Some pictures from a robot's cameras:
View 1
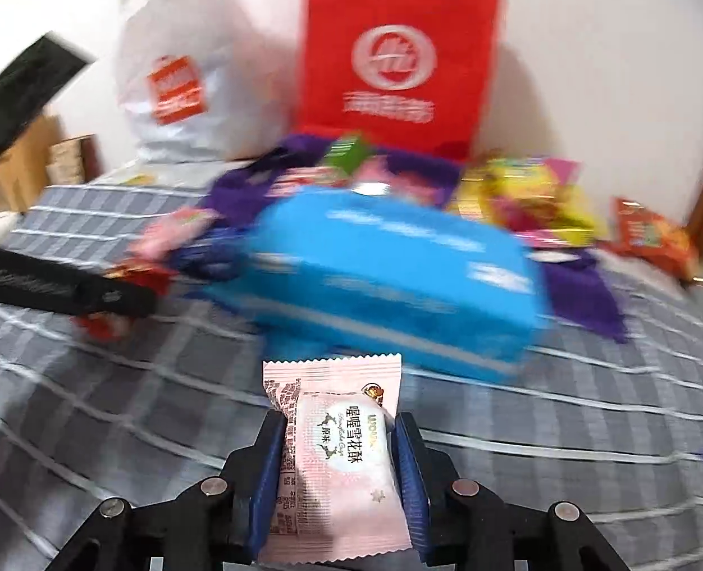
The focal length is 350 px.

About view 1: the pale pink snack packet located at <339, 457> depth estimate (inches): 3.6
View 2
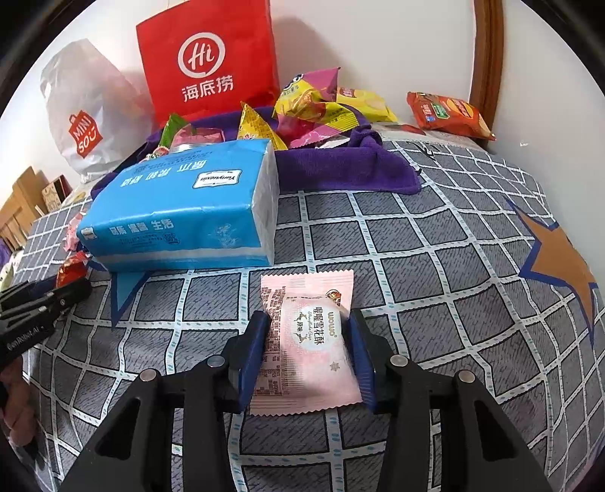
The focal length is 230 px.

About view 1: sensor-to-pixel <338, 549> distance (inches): 3.1
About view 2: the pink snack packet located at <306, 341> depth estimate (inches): 4.0
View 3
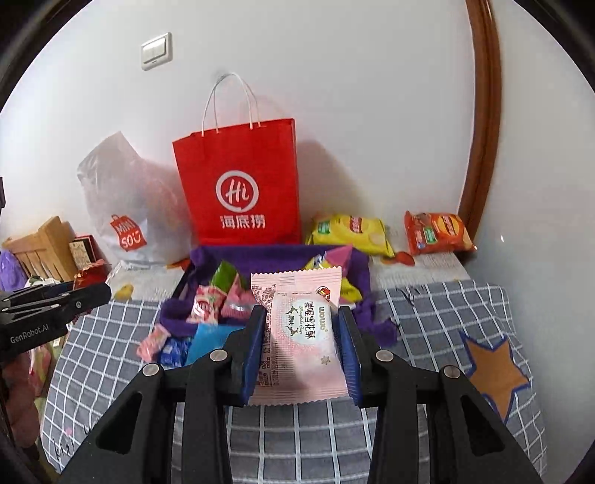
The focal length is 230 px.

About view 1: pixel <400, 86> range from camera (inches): 14.1
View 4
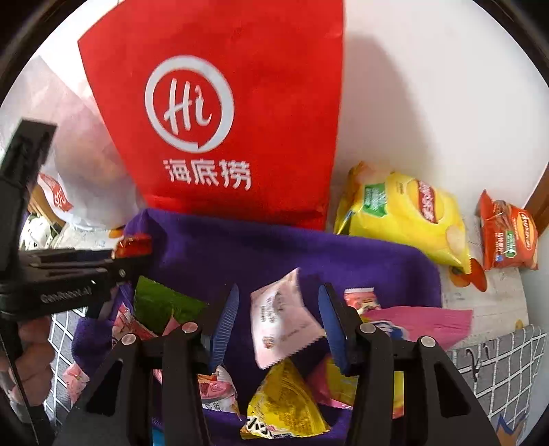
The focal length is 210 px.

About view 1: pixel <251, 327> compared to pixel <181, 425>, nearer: pixel <181, 425>
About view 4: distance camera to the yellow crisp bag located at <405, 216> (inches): 7.6
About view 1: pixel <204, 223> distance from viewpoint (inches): 9.8
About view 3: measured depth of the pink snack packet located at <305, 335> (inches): 4.0
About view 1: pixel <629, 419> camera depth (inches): 6.4
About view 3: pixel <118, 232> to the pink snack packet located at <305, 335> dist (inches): 20.5
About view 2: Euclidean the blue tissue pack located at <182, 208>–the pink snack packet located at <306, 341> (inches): 3.6
